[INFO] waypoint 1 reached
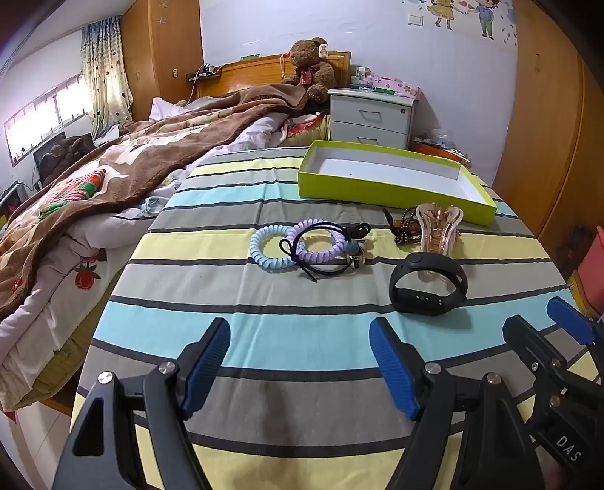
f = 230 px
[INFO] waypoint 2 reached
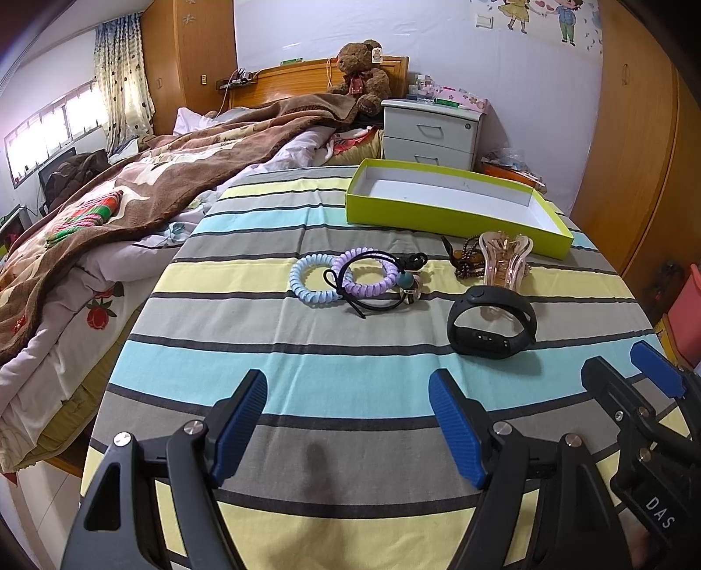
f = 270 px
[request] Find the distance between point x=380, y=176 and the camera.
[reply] About 15.0 in.
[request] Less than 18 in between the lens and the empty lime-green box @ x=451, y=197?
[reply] yes
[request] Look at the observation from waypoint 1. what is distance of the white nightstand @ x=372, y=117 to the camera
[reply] Depth: 34.9 in.
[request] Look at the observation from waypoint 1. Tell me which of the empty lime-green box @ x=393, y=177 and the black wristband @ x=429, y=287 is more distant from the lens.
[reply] The empty lime-green box is the farther one.
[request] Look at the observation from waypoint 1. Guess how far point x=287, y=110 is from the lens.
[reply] I'd say 35.4 in.
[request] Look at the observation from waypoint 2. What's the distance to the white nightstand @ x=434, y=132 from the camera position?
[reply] About 34.4 in.
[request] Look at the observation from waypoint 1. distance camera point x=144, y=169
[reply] Somewhere near 20.6 in.
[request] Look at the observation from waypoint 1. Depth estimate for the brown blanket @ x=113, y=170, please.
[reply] It's 24.3 in away.
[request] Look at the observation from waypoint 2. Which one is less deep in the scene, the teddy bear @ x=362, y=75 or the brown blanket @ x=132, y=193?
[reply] Should be the brown blanket.
